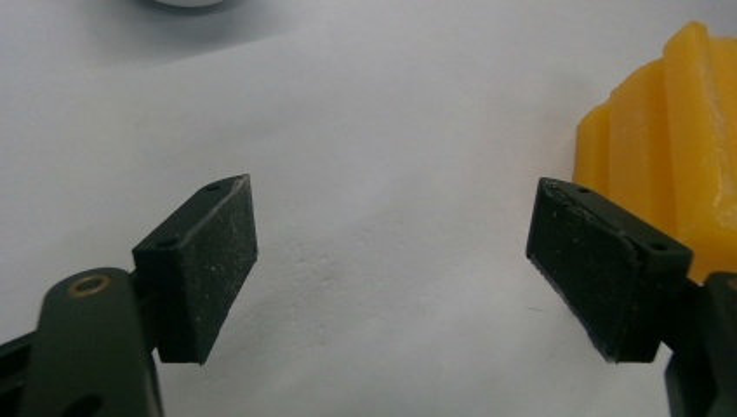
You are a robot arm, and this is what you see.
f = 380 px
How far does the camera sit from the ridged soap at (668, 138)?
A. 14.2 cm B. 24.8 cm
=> A
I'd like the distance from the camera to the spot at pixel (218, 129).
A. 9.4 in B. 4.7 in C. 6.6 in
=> C
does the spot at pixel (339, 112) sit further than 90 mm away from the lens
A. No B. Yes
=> B
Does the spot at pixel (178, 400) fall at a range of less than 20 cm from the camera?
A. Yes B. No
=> A
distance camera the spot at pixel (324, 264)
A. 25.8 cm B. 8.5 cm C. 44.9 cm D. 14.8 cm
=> D
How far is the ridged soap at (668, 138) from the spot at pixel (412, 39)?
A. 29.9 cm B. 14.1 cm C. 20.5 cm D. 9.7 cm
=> B
